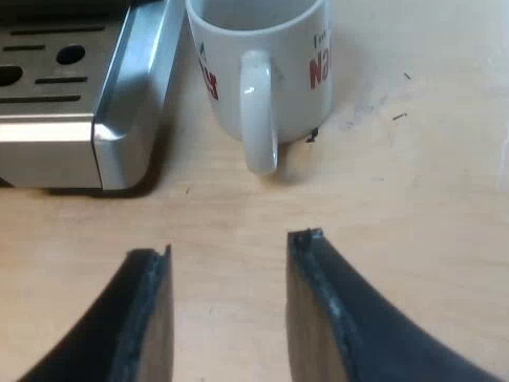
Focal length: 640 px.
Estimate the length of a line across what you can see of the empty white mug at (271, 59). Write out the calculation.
Actual size ≈ 7.8 cm
Edges: (199, 66), (331, 55)
Size in pixels = √((331 - 199)² + (66 - 55)²) = 132 px
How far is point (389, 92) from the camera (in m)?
0.418
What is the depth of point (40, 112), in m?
0.375
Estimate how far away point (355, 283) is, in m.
0.090
